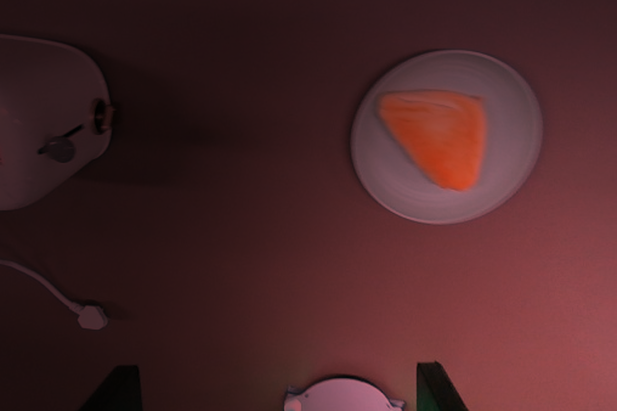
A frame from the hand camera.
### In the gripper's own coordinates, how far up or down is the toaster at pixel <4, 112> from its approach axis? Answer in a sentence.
Offset is 9.4 centimeters up.

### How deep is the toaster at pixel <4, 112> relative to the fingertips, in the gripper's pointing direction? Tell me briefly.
Close to 23.8 centimeters.

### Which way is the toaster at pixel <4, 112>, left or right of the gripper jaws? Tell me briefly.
left

